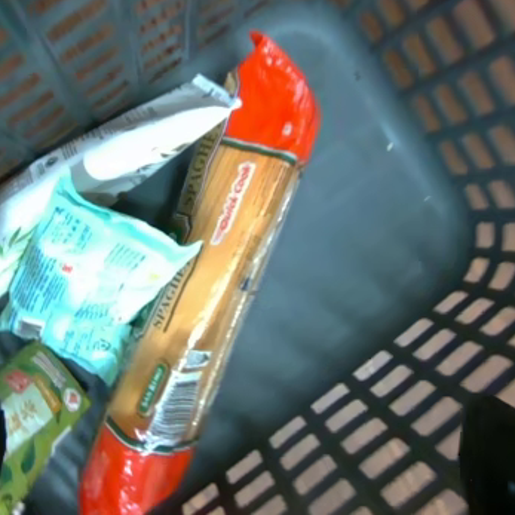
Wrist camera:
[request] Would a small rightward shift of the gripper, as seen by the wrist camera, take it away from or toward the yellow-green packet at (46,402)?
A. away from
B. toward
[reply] A
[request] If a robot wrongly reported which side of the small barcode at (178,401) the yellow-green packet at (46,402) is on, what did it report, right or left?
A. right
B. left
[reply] A
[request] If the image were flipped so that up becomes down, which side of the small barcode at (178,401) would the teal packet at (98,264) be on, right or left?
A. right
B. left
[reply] B
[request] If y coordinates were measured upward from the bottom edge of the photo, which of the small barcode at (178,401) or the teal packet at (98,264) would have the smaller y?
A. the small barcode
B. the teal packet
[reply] A
